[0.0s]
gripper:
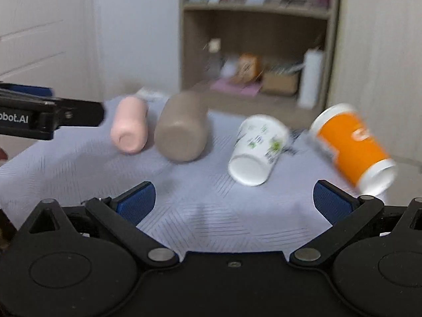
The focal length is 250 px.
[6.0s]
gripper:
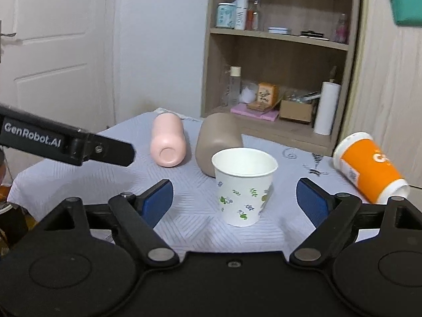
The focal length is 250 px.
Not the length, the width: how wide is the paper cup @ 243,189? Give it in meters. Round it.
0.07 m

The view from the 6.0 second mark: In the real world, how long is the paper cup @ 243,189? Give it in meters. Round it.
0.10 m

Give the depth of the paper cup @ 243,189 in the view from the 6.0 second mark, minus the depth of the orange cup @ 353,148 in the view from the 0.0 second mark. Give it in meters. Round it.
-0.05 m

